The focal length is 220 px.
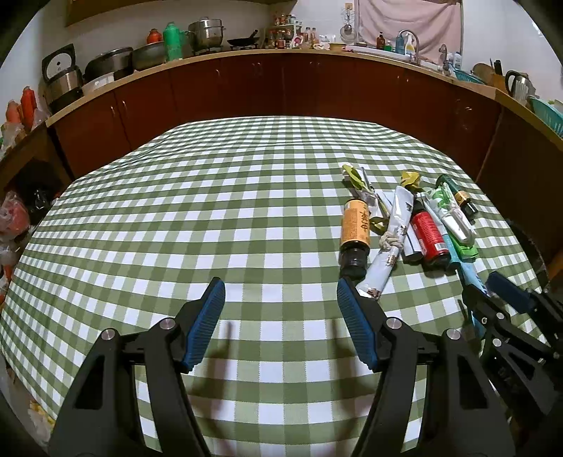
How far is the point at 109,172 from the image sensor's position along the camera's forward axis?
313 millimetres

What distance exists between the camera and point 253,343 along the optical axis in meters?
0.129

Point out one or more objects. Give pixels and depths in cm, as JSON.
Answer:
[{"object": "orange-labelled bottle", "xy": [354, 233], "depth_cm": 16.1}]

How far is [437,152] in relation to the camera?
31.8 cm

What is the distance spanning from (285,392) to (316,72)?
6.491 feet

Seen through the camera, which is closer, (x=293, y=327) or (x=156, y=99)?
(x=293, y=327)

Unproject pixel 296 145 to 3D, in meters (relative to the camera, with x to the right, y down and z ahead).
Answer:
(0.022, -0.131, 0.324)

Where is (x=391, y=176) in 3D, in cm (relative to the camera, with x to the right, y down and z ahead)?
(14.4, -6.8, 25.6)

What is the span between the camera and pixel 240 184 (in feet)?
0.827

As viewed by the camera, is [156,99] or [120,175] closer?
[120,175]

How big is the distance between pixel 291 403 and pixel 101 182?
0.438 m

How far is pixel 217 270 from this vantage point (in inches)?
6.68

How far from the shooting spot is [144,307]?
14.3 cm

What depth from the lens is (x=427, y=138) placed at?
1.338m

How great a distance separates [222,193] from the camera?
242 millimetres

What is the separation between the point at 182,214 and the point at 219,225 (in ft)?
0.167

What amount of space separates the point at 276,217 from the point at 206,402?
0.557 ft

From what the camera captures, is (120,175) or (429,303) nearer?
(429,303)
